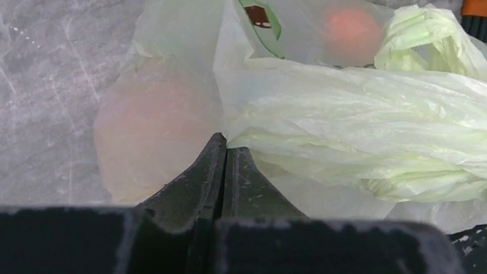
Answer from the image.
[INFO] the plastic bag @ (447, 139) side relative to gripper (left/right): Right
